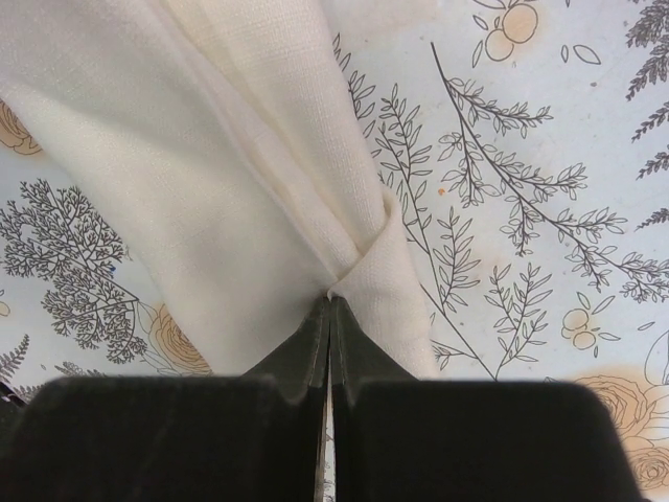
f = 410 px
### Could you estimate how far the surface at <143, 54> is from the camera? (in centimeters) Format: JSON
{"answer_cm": 11.7}

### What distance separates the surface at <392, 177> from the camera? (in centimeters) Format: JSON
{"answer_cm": 14.0}

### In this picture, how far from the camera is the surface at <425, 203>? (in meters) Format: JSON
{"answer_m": 0.142}

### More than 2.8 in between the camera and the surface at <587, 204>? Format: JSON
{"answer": true}

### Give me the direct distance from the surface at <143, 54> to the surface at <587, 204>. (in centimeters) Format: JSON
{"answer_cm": 14.7}

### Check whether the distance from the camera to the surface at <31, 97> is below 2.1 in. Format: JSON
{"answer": false}

